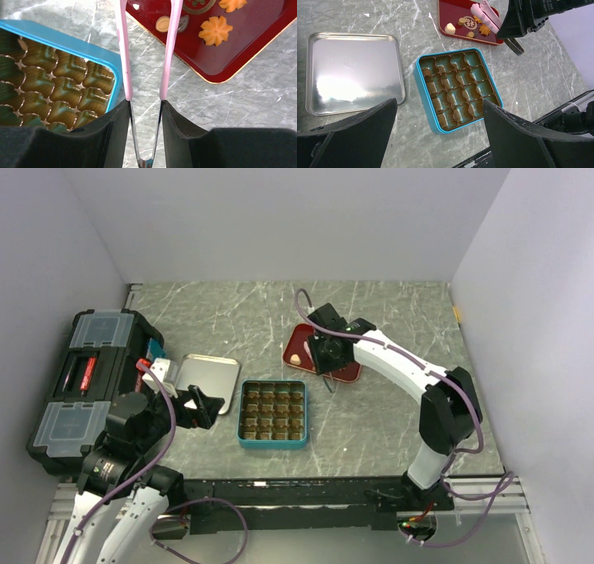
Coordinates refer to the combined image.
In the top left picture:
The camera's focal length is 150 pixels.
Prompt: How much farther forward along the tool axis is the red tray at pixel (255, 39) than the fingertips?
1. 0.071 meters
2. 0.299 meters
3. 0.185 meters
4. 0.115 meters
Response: 4

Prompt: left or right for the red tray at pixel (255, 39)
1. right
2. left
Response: 1

